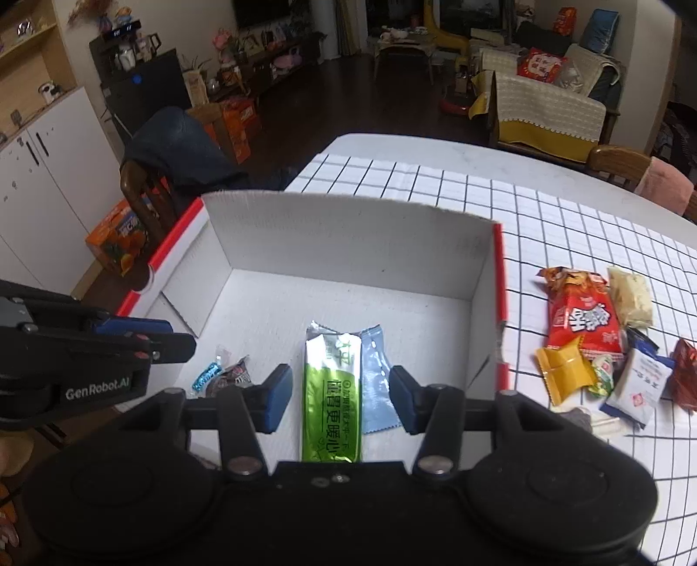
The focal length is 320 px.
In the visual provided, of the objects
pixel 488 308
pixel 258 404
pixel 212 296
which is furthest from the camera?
pixel 212 296

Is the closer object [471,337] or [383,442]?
[383,442]

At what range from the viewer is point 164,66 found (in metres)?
1.445

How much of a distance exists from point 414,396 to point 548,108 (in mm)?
2007

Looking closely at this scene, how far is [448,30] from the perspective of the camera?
3.105 metres

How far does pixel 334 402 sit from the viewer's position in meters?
0.238

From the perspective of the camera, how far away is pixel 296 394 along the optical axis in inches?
11.01

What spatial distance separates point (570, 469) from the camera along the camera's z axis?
0.151 feet

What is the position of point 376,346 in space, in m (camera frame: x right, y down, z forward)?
(0.029, 0.042, 0.273)

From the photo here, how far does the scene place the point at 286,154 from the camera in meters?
1.959

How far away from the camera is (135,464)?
0.160 ft

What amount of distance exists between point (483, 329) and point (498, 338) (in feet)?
0.165

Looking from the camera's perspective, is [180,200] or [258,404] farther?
[180,200]

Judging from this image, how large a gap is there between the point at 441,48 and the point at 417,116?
2321 millimetres

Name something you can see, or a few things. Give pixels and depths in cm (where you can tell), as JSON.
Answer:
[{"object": "long green foil snack pack", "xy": [333, 400], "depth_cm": 23.9}, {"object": "red crinkly chip bag", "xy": [584, 317], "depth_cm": 26.1}, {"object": "checked white tablecloth", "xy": [566, 227], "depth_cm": 37.7}, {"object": "thin pale blue wrapper", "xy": [376, 379], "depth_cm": 26.1}, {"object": "pale cream packet", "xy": [629, 296]}, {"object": "small yellow packet", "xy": [564, 374], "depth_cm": 24.2}]

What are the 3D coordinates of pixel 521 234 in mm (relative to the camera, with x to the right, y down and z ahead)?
(234, -82, 373)

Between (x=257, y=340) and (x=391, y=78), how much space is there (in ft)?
11.368

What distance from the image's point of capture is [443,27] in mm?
3115
